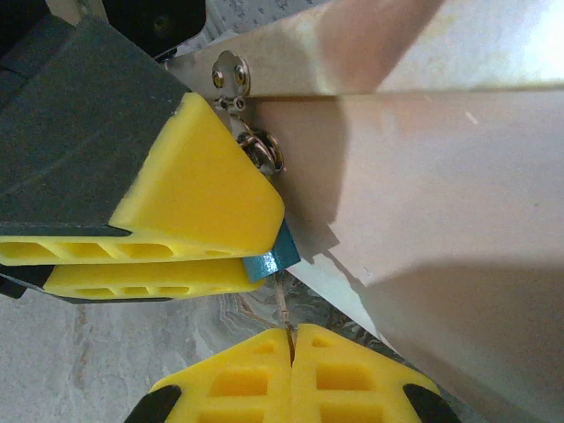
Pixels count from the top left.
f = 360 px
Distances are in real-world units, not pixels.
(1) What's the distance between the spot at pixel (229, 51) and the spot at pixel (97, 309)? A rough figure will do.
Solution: 0.24 m
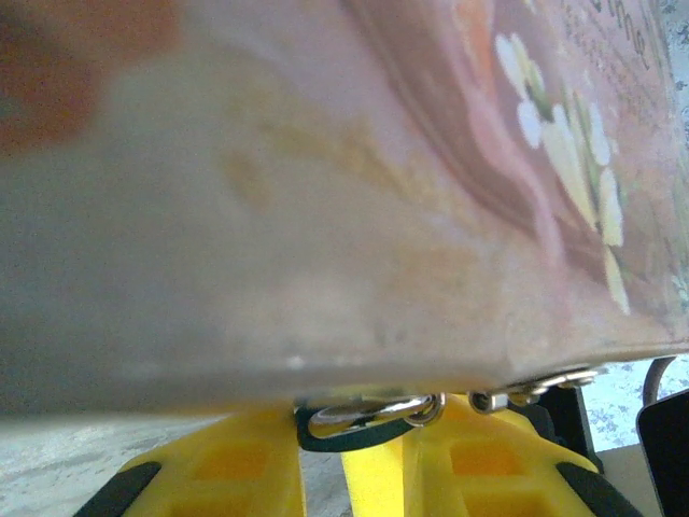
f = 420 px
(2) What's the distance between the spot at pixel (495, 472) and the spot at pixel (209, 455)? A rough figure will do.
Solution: 0.05 m
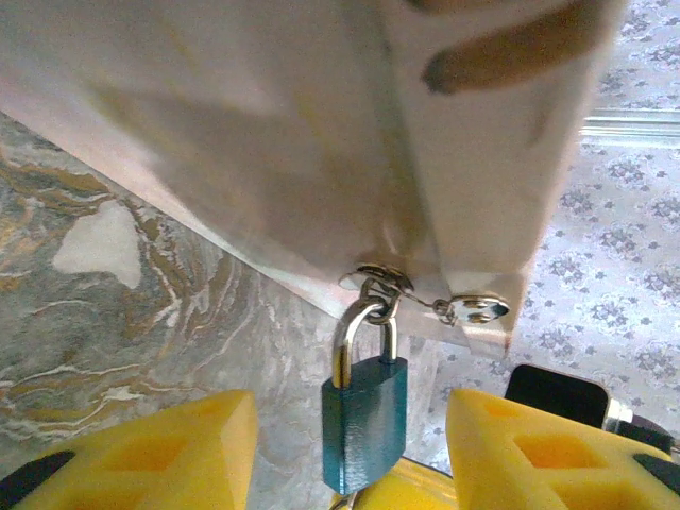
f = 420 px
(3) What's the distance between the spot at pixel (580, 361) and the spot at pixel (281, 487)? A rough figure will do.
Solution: 0.57 m
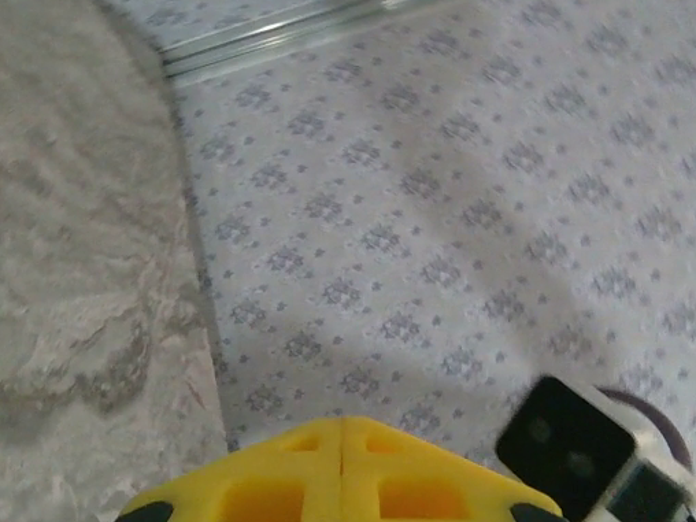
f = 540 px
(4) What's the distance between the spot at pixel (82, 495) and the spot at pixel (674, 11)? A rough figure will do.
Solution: 0.80 m
